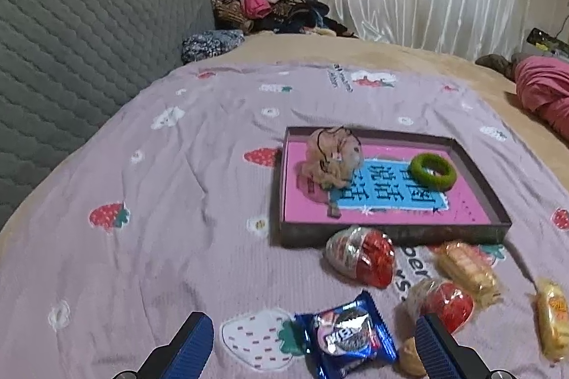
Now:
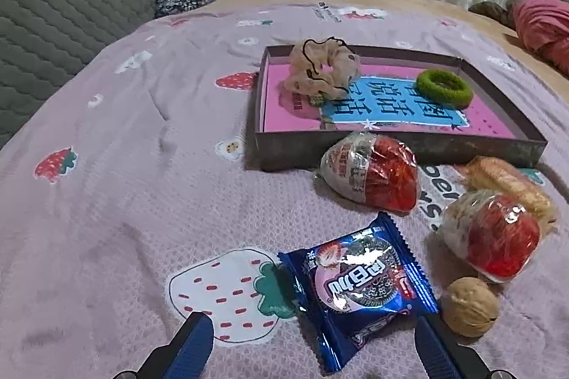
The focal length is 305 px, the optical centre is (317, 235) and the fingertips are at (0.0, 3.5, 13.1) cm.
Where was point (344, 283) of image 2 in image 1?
[335, 337]
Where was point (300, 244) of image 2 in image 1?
[309, 309]
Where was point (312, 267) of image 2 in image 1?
[316, 326]
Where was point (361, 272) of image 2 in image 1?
[346, 330]
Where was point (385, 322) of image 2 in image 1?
[360, 362]
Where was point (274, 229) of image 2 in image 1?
[292, 296]
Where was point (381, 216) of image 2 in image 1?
[363, 293]
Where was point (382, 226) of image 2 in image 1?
[364, 300]
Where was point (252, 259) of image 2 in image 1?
[277, 316]
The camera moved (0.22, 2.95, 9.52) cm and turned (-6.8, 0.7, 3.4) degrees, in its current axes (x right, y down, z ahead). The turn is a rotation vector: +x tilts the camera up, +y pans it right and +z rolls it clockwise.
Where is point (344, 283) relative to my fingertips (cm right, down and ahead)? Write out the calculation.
In image 1: (335, 337)
Lens distortion: too large to triangulate
Depth ≈ 15.4 cm
Right of the camera = (x - centre x) × depth / focal length = (344 - 317) × 15.4 / 305 = 1.4 cm
Down from the camera = (y - centre y) × depth / focal length = (283 - 235) × 15.4 / 305 = 2.4 cm
Offset = (right, down, depth) - fingertips = (1.4, 2.4, 15.4) - (0.0, 3.5, 13.1) = (1.4, -1.1, 2.3) cm
Between the fingers? no
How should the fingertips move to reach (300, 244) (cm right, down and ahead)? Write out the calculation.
In image 1: (309, 309)
Lens distortion: small
Without the rotation = (309, 309) rotated by (6.8, -0.7, -3.4) degrees = (309, 272)
Parallax in y = 272 - 244 = 28 px
Pixels from centre = 272 - 235 = 37 px
Depth = (focal length × move down - pixels from centre × move ahead) / parallax = (305 × 2.95 - 37 × 9.52) / 28 = (899.75 - 352.24) / 28 = 547.51 / 28 = 19.6 cm
Right of the camera = (x - centre x) × depth / focal length = (300 - 317) × 19.6 / 305 = -1.1 cm
Down from the camera = (y - centre y) × depth / focal length = (244 - 235) × 19.6 / 305 = 0.6 cm
Offset = (right, down, depth) - fingertips = (-1.1, 0.6, 19.6) - (0.0, 3.5, 13.1) = (-1.1, -2.9, 6.5) cm
Between the fingers? no
